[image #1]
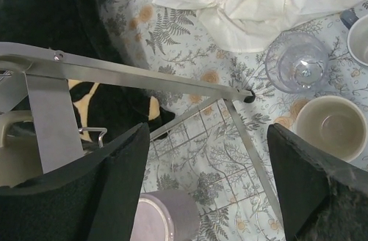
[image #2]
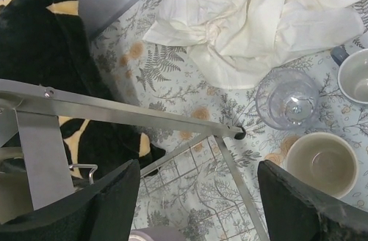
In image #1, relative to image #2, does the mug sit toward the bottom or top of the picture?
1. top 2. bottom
1
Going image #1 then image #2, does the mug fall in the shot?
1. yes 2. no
1
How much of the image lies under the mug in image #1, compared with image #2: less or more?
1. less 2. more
2
